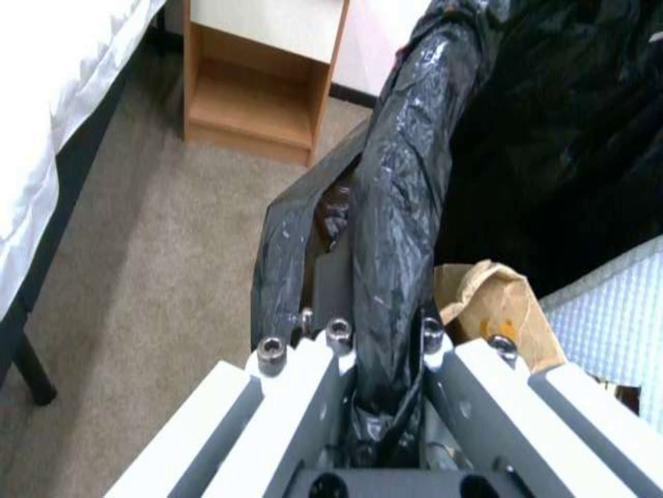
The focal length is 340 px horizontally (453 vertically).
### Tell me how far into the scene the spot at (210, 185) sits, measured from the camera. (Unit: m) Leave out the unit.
0.931

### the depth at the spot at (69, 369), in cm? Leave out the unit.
60.0

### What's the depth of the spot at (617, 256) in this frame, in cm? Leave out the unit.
19.4

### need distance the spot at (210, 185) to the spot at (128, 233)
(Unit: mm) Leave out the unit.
232

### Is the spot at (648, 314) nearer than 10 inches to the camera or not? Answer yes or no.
yes

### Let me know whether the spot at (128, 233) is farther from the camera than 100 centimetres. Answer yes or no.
no

